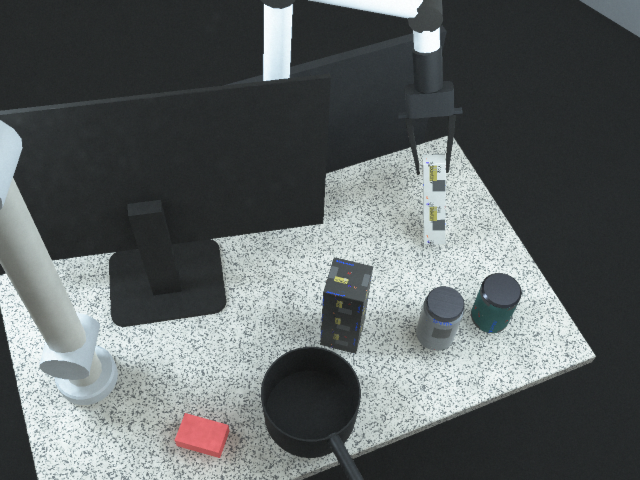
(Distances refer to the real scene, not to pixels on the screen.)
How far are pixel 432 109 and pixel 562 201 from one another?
5.176 ft

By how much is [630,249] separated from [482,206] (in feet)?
4.19

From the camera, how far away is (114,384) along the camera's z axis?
55.59 inches

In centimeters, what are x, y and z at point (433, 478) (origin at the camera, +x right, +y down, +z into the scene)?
(32.8, 68.8, 225.5)

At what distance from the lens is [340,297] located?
4.270 feet

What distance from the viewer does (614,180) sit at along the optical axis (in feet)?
9.39

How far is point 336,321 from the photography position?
1377 millimetres

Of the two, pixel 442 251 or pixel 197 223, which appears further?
pixel 442 251

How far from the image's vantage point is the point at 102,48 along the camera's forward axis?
3.17 meters

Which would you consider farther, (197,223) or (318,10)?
(318,10)

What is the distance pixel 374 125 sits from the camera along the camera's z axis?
1.82 m

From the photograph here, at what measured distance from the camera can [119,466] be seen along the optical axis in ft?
4.40

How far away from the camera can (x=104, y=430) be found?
1.37 m

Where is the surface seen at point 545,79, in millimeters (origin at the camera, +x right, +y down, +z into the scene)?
(905, -644, 3134)

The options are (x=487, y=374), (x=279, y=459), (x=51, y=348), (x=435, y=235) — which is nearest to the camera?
(x=51, y=348)

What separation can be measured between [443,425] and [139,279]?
46.77 inches

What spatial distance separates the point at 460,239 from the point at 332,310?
1.301ft
